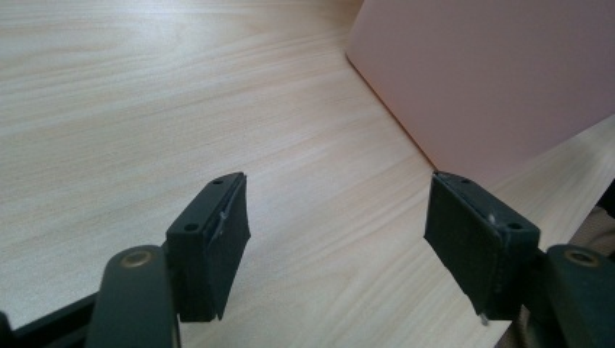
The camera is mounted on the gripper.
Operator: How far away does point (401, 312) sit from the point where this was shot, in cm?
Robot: 16 cm
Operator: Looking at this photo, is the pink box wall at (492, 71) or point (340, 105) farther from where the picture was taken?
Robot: point (340, 105)
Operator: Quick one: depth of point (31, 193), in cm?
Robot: 13 cm
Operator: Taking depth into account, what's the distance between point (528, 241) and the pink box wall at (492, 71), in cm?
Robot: 12 cm
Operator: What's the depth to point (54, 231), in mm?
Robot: 123 mm
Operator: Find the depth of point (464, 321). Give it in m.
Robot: 0.17 m
